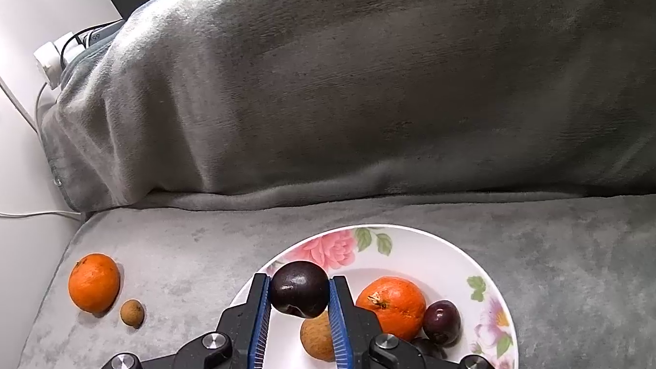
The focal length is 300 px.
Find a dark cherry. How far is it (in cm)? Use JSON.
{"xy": [300, 284], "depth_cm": 11.6}
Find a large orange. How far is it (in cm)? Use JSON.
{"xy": [95, 277], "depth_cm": 27.7}
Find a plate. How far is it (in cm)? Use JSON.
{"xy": [365, 253], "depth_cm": 19.1}
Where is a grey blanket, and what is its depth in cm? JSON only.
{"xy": [452, 53], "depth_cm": 13.4}
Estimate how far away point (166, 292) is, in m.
0.272
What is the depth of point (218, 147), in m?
0.248
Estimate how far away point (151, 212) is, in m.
0.373
